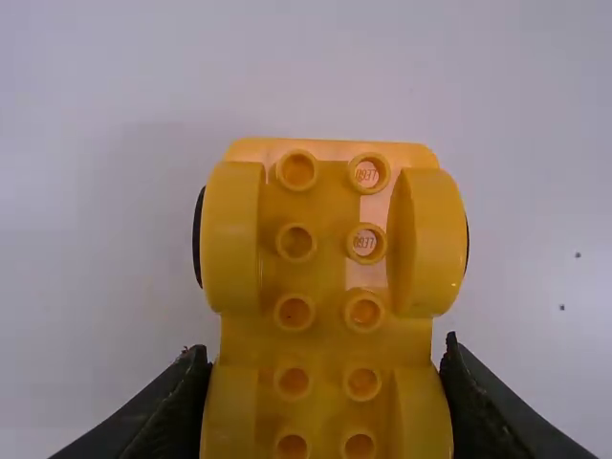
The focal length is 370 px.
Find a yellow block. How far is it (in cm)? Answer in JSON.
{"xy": [335, 241], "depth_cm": 8.1}
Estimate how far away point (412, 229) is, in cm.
7.4
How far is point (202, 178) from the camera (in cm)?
13.3
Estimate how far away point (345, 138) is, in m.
0.135
